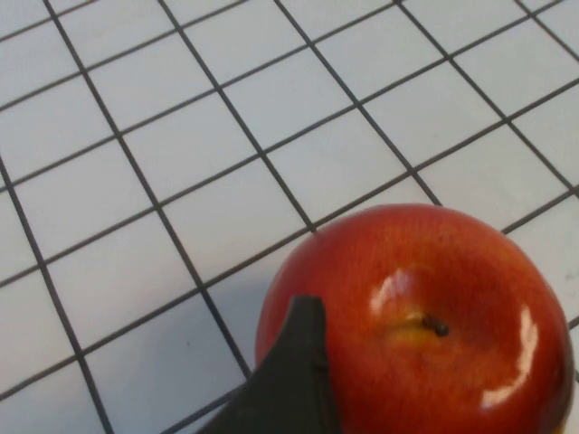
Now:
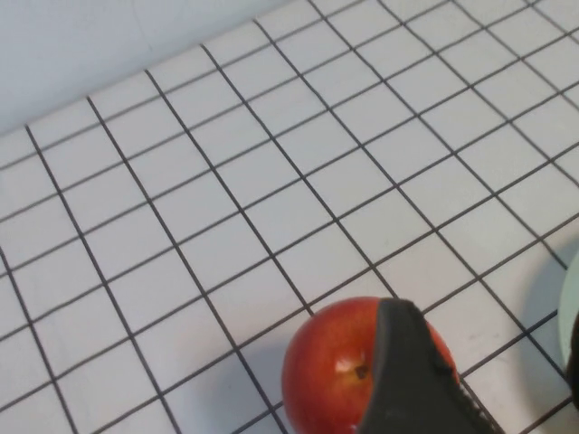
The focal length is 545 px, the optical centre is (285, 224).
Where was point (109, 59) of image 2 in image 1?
out of view
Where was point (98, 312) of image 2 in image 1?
out of view
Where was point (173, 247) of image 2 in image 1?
[114, 137]
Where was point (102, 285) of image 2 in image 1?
[6, 189]
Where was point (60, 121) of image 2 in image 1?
out of view
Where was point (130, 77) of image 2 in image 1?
out of view
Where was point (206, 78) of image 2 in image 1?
out of view
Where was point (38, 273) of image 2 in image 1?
out of view
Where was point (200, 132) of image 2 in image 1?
out of view
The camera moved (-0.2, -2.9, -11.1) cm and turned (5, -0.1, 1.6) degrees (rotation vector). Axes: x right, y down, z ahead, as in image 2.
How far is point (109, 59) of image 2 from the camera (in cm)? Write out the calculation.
Match in image 1: out of view, so can't triangulate
Estimated depth ≈ 41.0 cm
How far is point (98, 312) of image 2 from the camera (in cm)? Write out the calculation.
Match in image 1: out of view, so can't triangulate
Estimated depth ≈ 32.9 cm
